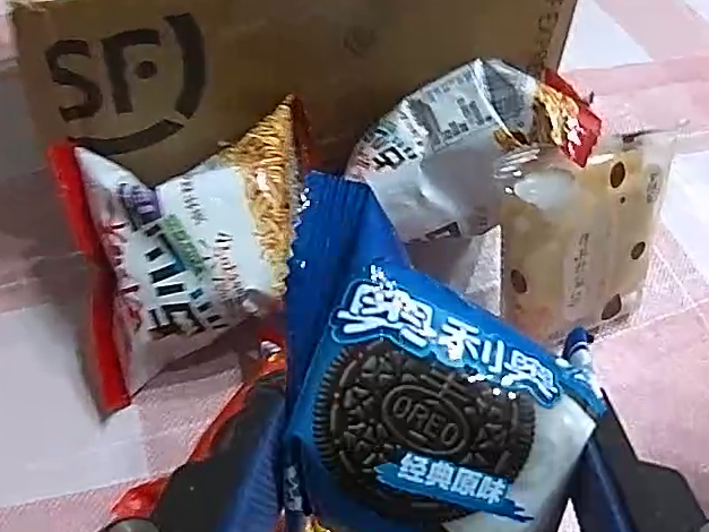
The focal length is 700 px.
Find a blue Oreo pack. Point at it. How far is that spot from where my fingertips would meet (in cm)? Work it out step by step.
Where the fingertips would meet: at (427, 407), depth ≈ 13.1 cm
Blue Oreo pack: at (438, 435), depth ≈ 10.2 cm
Ahead = object depth - fingertip depth = 10.2 - 13.1 = -2.9 cm
Right of the fingertips ≈ 0.2 cm
Down from the fingertips ≈ -0.3 cm
Straight-line distance = √(ahead² + right² + down²) = √((-2.9)² + 0.2² + (-0.3)²) = 2.9 cm
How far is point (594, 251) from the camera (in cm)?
26.1
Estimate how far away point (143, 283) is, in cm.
23.4
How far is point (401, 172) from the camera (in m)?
0.24
